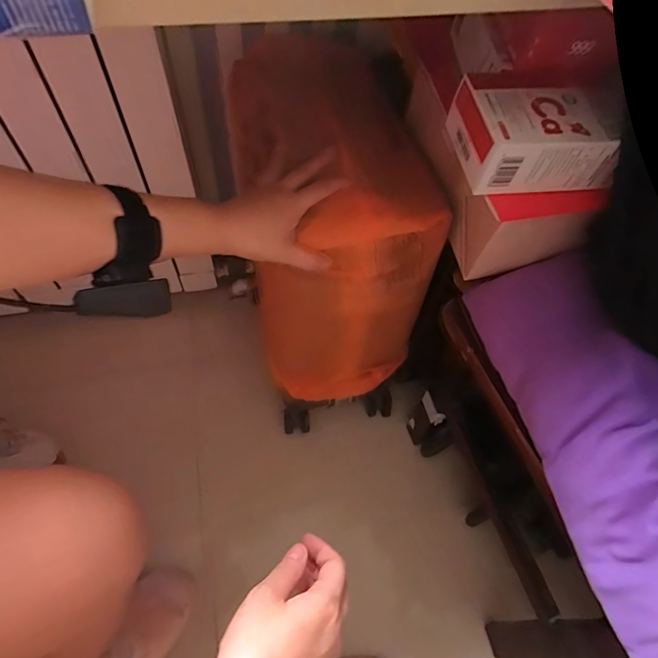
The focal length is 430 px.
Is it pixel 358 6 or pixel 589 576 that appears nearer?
pixel 358 6

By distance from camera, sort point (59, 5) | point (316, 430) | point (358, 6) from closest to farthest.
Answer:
point (59, 5) → point (358, 6) → point (316, 430)

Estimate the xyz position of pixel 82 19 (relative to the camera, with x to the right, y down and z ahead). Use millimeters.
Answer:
(-108, -136, 191)

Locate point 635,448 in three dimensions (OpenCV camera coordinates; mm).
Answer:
(275, 107, 390)

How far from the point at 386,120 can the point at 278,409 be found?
0.69 meters

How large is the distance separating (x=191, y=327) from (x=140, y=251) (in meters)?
0.72

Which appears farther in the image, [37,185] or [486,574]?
[486,574]

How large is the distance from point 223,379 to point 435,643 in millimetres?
677

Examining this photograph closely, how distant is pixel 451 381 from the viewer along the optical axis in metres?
0.84

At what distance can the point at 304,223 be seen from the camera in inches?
17.94

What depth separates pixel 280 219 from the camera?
436 mm

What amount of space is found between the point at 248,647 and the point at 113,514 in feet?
0.47

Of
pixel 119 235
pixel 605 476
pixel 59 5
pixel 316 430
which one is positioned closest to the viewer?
pixel 59 5

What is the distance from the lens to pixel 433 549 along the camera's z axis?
872 mm

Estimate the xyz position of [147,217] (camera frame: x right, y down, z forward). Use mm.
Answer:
(-143, -87, 341)

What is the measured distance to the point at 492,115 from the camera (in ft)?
1.18

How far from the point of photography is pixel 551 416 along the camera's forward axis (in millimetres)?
444

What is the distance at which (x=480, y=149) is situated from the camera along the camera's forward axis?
0.36 metres

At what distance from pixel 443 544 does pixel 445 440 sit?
222 millimetres

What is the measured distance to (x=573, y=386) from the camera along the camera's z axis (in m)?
0.43

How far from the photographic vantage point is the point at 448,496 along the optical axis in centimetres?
89.6

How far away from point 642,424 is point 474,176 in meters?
0.28
